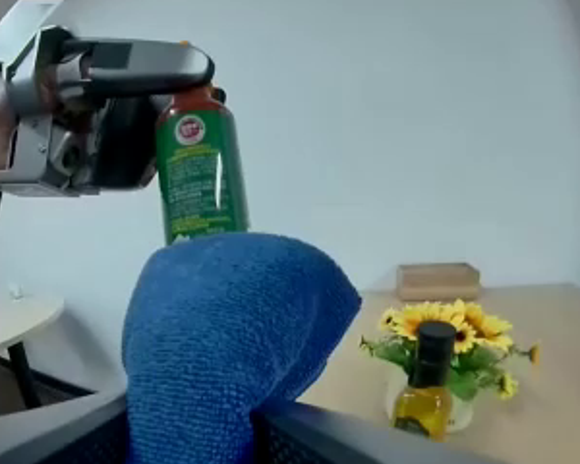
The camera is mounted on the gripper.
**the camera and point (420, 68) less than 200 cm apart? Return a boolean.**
true

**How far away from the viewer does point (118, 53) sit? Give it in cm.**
Around 14.9 cm.

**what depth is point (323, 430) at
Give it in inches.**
It's about 3.0 in away.

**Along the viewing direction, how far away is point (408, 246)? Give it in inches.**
I'd estimate 37.0 in.

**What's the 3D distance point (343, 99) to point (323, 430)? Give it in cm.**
It's about 96.8 cm.

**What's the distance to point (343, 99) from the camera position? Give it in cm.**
Point (343, 99) sits about 91.1 cm away.

